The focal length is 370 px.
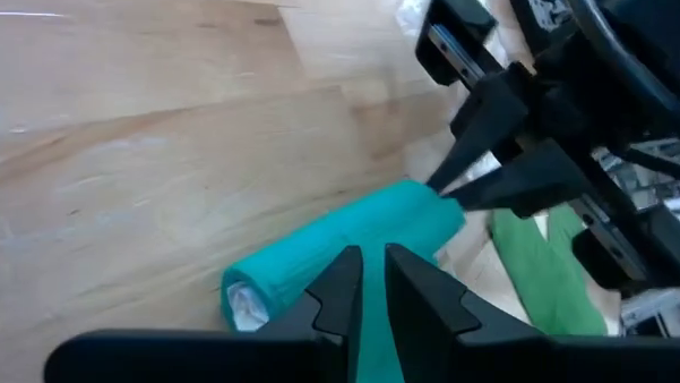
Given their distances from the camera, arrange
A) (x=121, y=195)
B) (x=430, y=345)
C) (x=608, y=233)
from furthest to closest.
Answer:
(x=608, y=233), (x=121, y=195), (x=430, y=345)

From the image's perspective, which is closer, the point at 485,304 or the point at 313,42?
the point at 485,304

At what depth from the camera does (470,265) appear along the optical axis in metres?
0.246

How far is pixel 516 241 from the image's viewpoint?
1.015 feet

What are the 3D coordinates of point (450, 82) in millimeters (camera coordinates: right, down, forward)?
(74, -73, 249)

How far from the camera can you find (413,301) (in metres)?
0.074

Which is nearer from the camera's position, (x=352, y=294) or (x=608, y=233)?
(x=352, y=294)

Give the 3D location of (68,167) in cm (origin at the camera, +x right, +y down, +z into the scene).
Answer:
(-7.4, -0.7, 9.8)

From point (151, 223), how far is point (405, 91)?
18.5 cm

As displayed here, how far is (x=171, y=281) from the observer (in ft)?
0.358

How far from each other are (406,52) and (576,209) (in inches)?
5.83

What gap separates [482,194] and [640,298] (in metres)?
0.491

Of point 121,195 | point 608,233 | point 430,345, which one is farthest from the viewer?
point 608,233

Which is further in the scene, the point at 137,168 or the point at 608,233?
the point at 608,233

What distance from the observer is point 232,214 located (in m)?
0.130

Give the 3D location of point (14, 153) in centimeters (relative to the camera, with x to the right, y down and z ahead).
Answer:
(-8.3, -1.0, 9.1)

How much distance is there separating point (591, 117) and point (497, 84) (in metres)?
0.045

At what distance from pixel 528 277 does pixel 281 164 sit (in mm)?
256

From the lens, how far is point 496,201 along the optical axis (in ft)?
0.612

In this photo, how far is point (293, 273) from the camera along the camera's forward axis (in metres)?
0.107

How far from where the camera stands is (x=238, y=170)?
0.137 metres

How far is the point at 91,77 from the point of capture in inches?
4.26

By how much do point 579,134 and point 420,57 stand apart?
0.113 metres
